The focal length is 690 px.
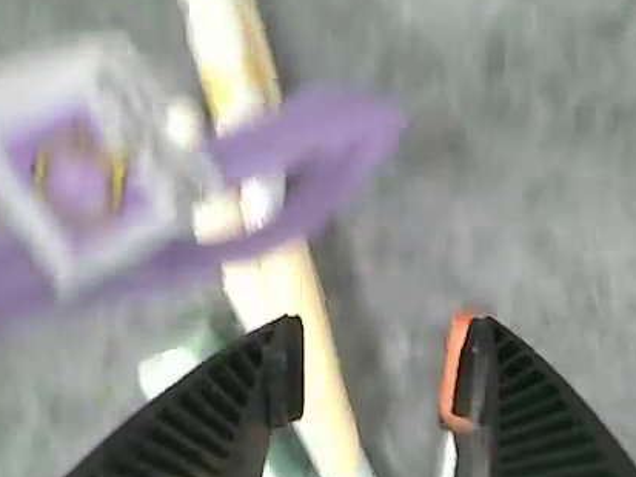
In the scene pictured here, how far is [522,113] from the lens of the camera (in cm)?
14.9

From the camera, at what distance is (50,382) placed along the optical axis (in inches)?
7.22

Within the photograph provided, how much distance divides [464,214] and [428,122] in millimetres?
23

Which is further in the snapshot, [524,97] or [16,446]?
[16,446]

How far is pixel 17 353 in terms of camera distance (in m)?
0.181

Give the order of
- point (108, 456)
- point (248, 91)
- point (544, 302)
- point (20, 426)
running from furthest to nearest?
point (20, 426) > point (544, 302) > point (248, 91) > point (108, 456)

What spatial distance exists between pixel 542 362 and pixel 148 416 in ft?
0.205

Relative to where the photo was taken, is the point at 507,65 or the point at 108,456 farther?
the point at 507,65

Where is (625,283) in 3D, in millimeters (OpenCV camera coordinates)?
(73, 11, 161)

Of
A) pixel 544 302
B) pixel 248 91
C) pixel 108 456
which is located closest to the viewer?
pixel 108 456

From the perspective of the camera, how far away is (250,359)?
0.398 ft

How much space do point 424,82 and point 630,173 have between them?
5.1 centimetres

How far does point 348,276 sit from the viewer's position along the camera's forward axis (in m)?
0.166

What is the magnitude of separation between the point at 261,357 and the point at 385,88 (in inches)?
2.57

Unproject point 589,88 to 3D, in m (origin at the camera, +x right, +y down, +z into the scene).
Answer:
(0.058, -0.032, 0.146)

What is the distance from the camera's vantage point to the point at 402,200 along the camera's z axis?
158 millimetres

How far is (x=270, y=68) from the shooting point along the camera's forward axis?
14.8 cm

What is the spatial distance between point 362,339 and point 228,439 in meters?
0.073

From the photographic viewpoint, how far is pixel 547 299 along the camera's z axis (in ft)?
0.539

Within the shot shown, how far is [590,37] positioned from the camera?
0.467 ft

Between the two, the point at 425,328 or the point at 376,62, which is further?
the point at 425,328

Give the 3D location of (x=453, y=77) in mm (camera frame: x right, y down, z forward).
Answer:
(29, -35, 148)

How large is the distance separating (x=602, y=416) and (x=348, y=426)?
66 mm
